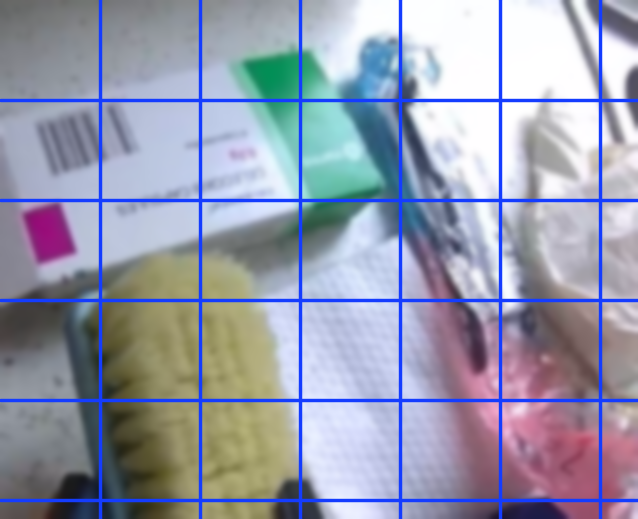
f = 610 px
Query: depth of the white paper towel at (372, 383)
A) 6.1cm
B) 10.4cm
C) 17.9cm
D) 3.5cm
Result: C) 17.9cm
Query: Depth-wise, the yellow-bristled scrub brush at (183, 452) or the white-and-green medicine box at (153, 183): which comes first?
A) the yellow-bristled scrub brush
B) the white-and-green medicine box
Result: A) the yellow-bristled scrub brush
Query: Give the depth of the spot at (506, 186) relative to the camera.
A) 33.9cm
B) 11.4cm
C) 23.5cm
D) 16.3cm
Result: C) 23.5cm
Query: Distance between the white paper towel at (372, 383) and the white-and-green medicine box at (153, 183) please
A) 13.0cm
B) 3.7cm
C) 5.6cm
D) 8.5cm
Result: D) 8.5cm
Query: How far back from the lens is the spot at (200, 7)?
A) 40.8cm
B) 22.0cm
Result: B) 22.0cm
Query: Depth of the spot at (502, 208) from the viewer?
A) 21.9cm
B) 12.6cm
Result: A) 21.9cm
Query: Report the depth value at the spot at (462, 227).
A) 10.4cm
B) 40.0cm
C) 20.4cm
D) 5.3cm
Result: C) 20.4cm
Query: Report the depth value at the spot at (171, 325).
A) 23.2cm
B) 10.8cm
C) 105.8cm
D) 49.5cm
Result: B) 10.8cm
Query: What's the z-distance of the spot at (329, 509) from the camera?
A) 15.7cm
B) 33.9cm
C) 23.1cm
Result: A) 15.7cm
